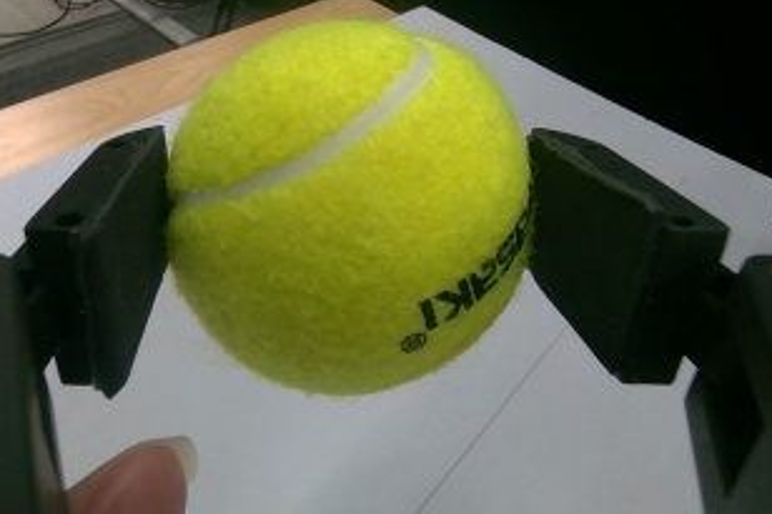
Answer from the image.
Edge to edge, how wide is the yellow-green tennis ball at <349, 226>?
approximately 5.2 cm

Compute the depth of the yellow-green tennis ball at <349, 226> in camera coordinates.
approximately 6.7 cm

